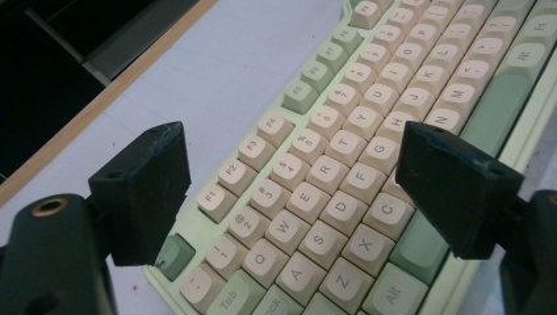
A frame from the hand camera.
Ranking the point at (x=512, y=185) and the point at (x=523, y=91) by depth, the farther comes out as the point at (x=523, y=91).
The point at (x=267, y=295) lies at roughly 0.13 metres from the camera.
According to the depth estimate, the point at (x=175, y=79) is 0.33 metres from the camera.
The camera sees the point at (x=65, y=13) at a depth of 1.24 metres.
